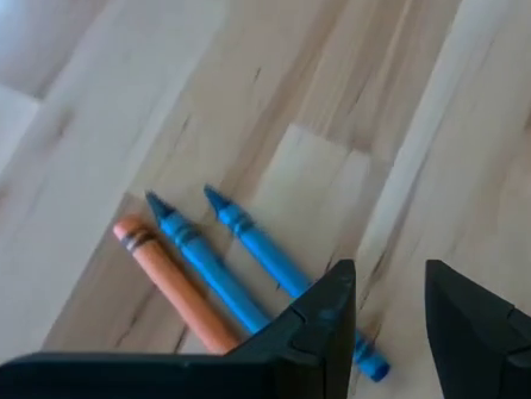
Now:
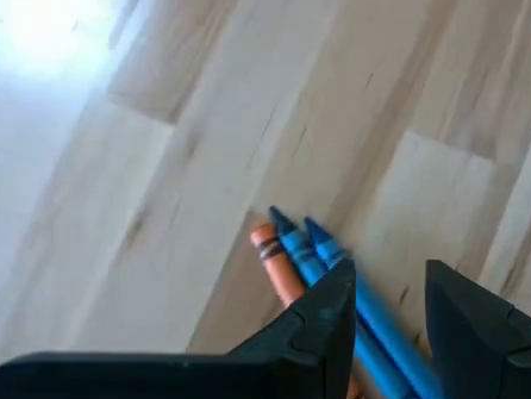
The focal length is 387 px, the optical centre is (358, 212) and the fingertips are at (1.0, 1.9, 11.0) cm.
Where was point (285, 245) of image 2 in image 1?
[163, 229]
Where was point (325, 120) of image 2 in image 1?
[211, 109]
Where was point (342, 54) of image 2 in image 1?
[231, 48]
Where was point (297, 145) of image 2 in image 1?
[180, 133]
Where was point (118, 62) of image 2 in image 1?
out of view
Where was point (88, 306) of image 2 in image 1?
out of view
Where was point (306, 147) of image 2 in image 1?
[190, 134]
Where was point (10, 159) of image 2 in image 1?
out of view
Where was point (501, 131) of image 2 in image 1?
[377, 132]
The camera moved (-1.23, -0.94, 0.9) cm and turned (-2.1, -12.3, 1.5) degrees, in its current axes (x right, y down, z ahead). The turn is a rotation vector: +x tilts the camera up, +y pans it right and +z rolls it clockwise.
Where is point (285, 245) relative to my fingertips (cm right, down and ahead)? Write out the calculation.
Same point in image 1: (163, 229)
Lens distortion: small
With the camera's turn undone = (163, 229) rotated by (2.1, 12.3, -1.5) degrees = (259, 218)
Disparity in y = 218 - 245 = -27 px
Pixels from centre = 218 - 212 = 6 px
Depth = (focal length * move down - pixels from centre * move ahead) / disparity = (387 * (-0.94) - 6 * 0.9) / (-27) = (-363.78 - 5.4) / (-27) = -369.18 / (-27) = 13.7 cm
Right of the camera = (x - centre x) * depth / focal length = (285 - 358) * 13.7 / 387 = -2.6 cm
Down from the camera = (y - centre y) * depth / focal length = (245 - 212) * 13.7 / 387 = 1.2 cm
Offset = (right, down, depth) - fingertips = (-2.6, 1.2, 13.7) - (1.0, 1.9, 11.0) = (-3.6, -0.7, 2.7) cm
Between the fingers? no
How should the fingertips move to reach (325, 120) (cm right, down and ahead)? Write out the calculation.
Same point in image 1: (211, 109)
Lens distortion: small
With the camera's turn undone = (211, 109) rotated by (2.1, 12.3, -1.5) degrees = (297, 103)
Disparity in x = 297 - 325 = -28 px
Pixels from centre = 297 - 358 = -61 px
Depth = (focal length * move right - pixels from centre * move ahead) / disparity = (387 * (-1.23) - (-61) * 0.9) / (-28) = (-476.01 - (-54.9)) / (-28) = -421.11 / (-28) = 15.0 cm
Right of the camera = (x - centre x) * depth / focal length = (325 - 358) * 15.0 / 387 = -1.3 cm
Down from the camera = (y - centre y) * depth / focal length = (120 - 212) * 15.0 / 387 = -3.6 cm
Offset = (right, down, depth) - fingertips = (-1.3, -3.6, 15.0) - (1.0, 1.9, 11.0) = (-2.3, -5.5, 4.0) cm
Between the fingers? no
